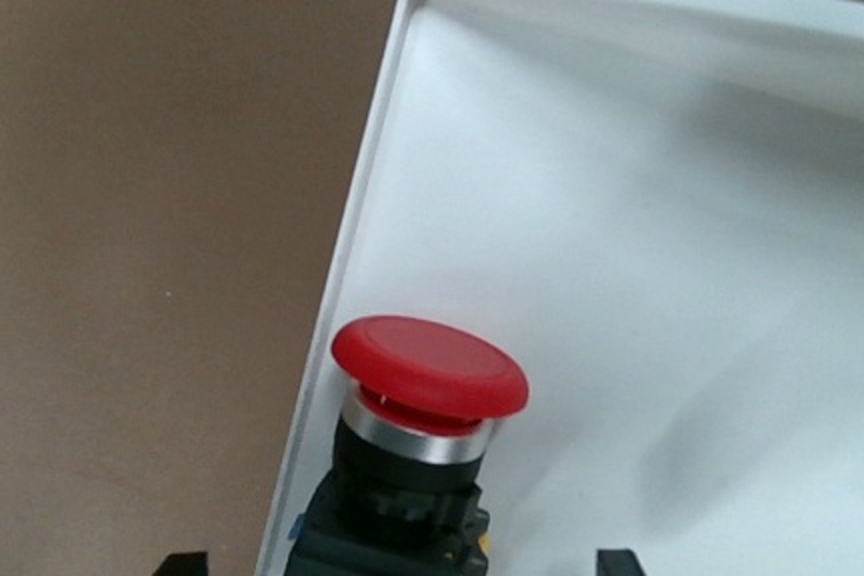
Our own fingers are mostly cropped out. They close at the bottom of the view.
[request] Lining up with the button @ <405, 471> — what's the left/right and up/down move for the gripper in cm? Tell me briefly.
[reply] Shift 0.1 cm to the right and 2.3 cm up.
[request] i need the depth for the drawer @ <769, 311>
Give it in cm. Tell me briefly.
[reply] Maybe 17.8 cm.
[request] How far should the hand move laterally to line up with the drawer @ <769, 311> in cm? Tell me briefly.
[reply] For the drawer @ <769, 311>: 8.4 cm to the right.
[request] What distance separates the button @ <405, 471> from the camera in cm? Tell me briefly.
[reply] Roughly 16.0 cm.
